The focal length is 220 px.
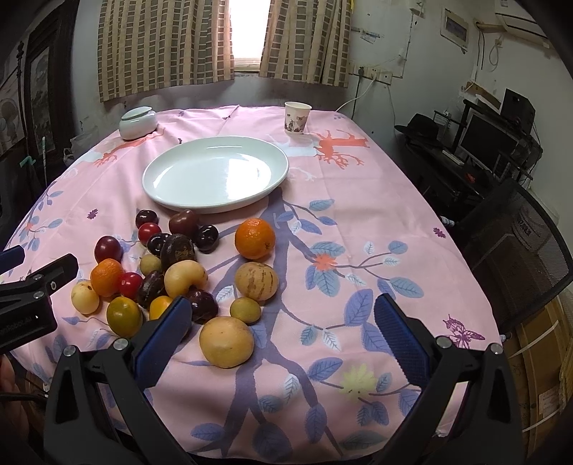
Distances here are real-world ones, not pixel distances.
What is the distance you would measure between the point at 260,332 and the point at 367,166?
38.4cm

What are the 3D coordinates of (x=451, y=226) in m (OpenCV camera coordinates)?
(0.591, -0.026, 0.612)

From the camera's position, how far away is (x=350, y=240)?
0.277 metres

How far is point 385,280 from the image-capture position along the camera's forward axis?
0.231m

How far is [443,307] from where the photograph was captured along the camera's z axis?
20.1 cm

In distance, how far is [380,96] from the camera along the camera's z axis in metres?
1.063

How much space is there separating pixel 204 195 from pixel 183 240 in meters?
0.127

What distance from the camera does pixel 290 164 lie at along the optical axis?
1.376 ft

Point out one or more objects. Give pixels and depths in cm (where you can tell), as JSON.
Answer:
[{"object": "lidded white ceramic jar", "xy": [138, 123], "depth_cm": 50.2}, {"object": "black mesh chair", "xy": [519, 243]}, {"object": "paper cup", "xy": [297, 118], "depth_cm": 51.8}, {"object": "empty white oval plate", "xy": [214, 174], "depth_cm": 37.1}]

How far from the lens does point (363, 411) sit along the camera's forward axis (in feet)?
0.412

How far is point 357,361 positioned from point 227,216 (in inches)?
9.44

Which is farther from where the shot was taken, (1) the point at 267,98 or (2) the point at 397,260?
(1) the point at 267,98

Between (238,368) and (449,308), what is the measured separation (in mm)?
242

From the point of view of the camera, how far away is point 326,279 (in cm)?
23.4

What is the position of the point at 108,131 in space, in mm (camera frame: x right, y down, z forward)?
(-1233, -722, 1051)

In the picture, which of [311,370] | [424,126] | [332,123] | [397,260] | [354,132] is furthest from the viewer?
[424,126]

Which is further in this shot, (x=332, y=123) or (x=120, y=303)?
(x=332, y=123)

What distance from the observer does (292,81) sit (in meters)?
1.033
